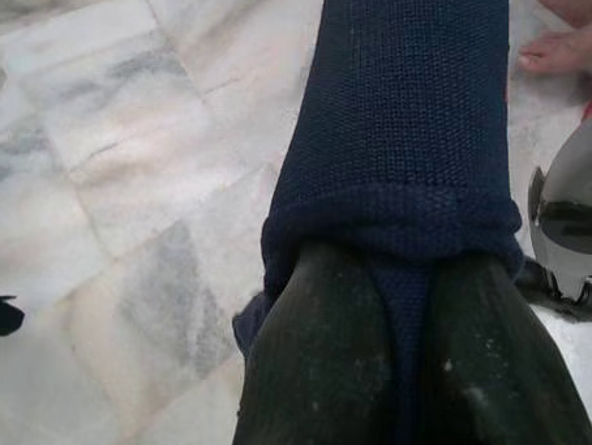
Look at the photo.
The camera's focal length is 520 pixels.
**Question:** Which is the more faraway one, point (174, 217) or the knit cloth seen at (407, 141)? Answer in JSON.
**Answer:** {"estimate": "point (174, 217)"}

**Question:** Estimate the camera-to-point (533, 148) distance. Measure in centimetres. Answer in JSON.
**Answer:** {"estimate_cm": 85.7}

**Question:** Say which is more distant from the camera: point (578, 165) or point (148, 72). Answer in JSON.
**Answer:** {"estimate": "point (148, 72)"}

